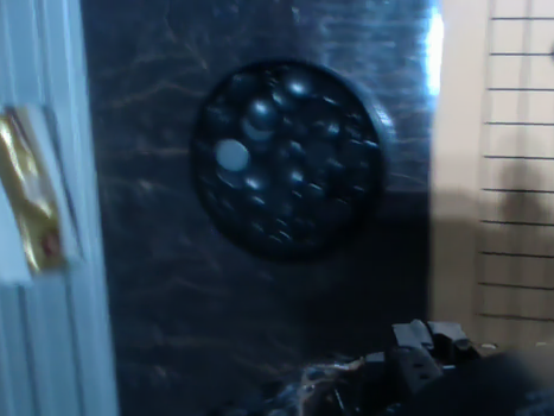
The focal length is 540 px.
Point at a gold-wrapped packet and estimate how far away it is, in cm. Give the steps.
Position in the image: (23, 174)
Edges: (6, 192), (48, 176)
Apparent size = √((48 - 6)² + (192 - 176)²) = 45 px
Physical size ≈ 3.2 cm
Depth = focal length × physical size / apparent size = 540 × 3.2 / 45 = 38.4 cm
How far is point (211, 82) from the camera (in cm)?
39.2
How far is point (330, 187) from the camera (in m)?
0.350
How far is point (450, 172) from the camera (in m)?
0.377
